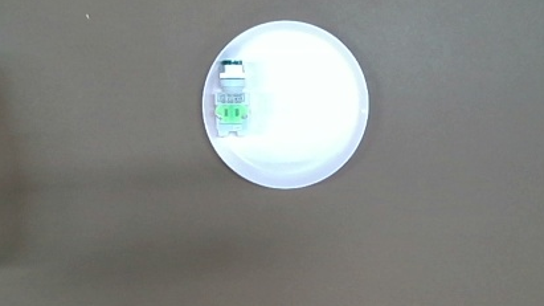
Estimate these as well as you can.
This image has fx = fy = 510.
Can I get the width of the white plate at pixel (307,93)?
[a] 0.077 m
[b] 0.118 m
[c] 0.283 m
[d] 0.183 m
d
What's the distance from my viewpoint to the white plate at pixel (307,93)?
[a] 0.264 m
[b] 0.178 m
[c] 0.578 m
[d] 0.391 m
c
